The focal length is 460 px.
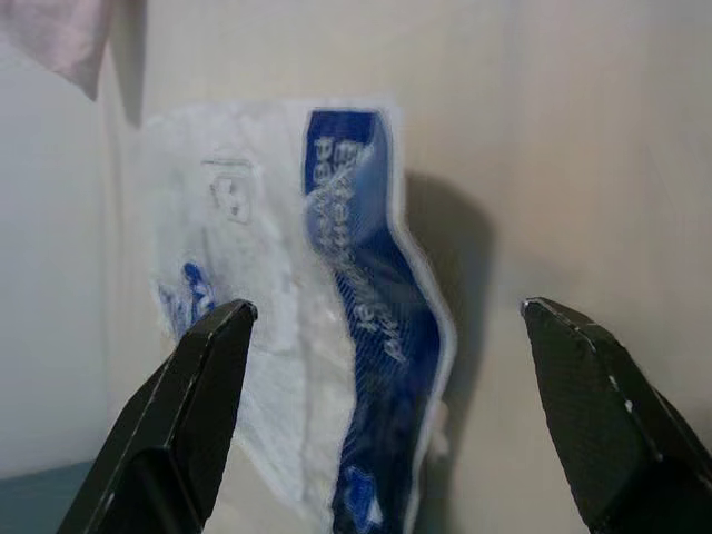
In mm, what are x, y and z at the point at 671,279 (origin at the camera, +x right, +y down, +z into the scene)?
(59, 2, 85)

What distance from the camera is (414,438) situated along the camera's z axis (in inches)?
4.87

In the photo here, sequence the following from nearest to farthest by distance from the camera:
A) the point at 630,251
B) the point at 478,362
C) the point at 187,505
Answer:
the point at 187,505 → the point at 630,251 → the point at 478,362

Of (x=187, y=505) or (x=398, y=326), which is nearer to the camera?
(x=187, y=505)

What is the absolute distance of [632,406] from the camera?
6.9 cm

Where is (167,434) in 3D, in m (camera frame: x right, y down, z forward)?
(-0.027, 0.024, 0.065)

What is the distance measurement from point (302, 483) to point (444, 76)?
14.4 centimetres

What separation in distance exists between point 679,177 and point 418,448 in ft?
0.293

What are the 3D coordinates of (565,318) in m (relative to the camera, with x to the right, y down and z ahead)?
(0.041, 0.010, 0.090)

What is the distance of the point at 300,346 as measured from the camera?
15.2 cm

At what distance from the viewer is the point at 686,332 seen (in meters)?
0.084

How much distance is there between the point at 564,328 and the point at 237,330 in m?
0.065

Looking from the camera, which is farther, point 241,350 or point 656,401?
point 241,350

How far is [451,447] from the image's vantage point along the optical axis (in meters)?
0.125

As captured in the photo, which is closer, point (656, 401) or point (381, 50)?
point (656, 401)

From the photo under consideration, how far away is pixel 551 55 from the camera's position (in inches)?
3.69

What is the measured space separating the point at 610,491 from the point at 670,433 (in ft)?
0.047

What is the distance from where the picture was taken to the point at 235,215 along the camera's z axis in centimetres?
16.9

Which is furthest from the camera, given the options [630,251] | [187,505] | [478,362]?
[478,362]

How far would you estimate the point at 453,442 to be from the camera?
12.5 centimetres

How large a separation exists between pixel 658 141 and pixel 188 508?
0.102 meters

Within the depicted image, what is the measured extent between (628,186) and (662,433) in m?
0.046

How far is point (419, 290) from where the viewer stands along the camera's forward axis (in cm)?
11.3
